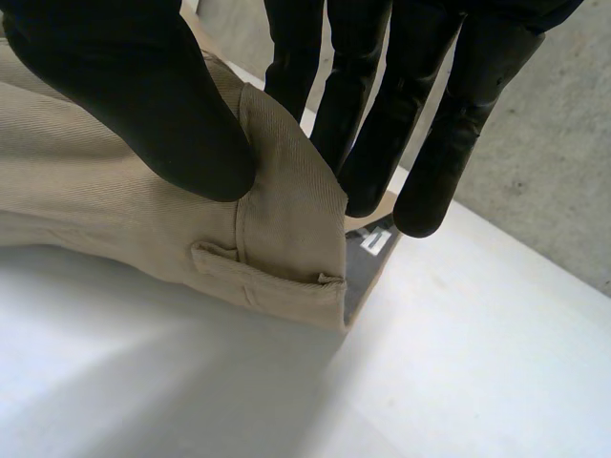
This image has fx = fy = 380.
What is the distance between the camera and the point at [550, 237]?
1) 0.60 m
2) 1.09 m

1) 0.60 m

Could you estimate how far the point at [542, 227] is from the camera?
1) 0.61 m
2) 0.32 m

1) 0.61 m

What's the distance to the point at [586, 29] from the camera position?
1) 0.17 m
2) 0.25 m
3) 0.53 m
4) 0.36 m

3) 0.53 m

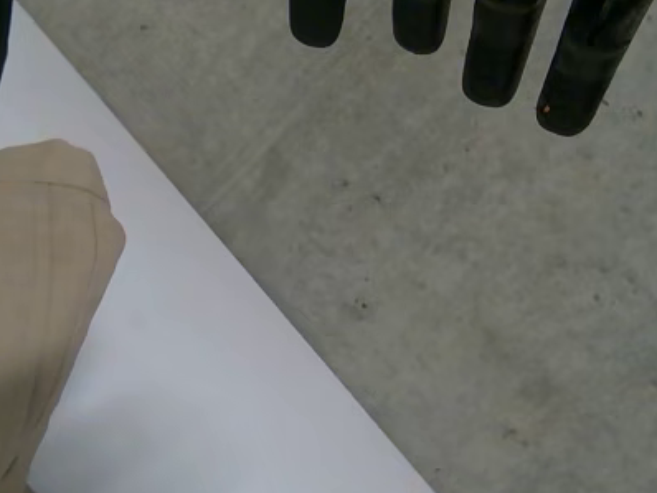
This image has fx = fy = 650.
What is the distance between the camera and the point at [141, 251]?
1) 0.61 m
2) 1.36 m
3) 0.91 m
4) 2.04 m

1) 0.61 m

Could you estimate how far the point at [471, 236] is from the camera?
1) 0.37 m
2) 1.26 m
3) 0.68 m
4) 2.34 m

3) 0.68 m

What's the distance to the point at [329, 154] from the camera position?
1) 0.72 m
2) 1.05 m

1) 0.72 m

